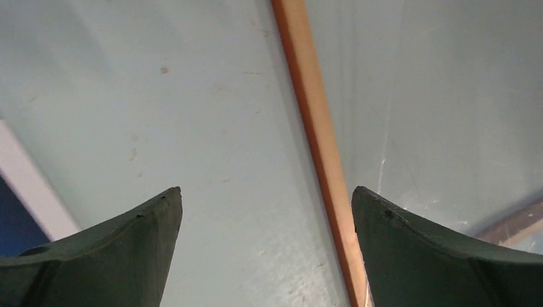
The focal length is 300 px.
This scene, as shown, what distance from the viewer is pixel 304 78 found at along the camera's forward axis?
20.8cm

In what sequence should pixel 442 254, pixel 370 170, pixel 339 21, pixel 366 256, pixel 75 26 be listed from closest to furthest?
pixel 442 254 < pixel 366 256 < pixel 75 26 < pixel 339 21 < pixel 370 170

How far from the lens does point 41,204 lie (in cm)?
18.4

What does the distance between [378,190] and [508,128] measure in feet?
0.557

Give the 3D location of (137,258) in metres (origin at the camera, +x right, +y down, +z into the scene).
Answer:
(-0.044, 0.035, 0.098)

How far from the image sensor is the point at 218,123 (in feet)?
0.690

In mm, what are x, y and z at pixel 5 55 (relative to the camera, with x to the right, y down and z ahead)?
(-142, -53, 159)

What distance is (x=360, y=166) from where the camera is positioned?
0.868ft

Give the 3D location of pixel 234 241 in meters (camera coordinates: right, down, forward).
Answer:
(-0.029, 0.071, 0.242)

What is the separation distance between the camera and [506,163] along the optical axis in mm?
334

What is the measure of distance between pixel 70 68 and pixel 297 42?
137mm

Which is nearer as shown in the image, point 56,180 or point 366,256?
point 366,256

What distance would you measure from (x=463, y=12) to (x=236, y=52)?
0.202 metres

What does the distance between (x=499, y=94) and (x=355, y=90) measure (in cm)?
17.1

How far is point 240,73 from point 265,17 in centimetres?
4.0

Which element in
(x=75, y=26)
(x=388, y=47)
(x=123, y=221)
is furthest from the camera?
(x=388, y=47)

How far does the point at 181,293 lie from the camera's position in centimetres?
23.8

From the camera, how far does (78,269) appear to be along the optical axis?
2.68 inches

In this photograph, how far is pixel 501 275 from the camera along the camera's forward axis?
53mm

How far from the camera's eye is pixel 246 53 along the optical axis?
0.203m

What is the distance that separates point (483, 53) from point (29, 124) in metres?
0.359

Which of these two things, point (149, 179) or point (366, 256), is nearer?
point (366, 256)
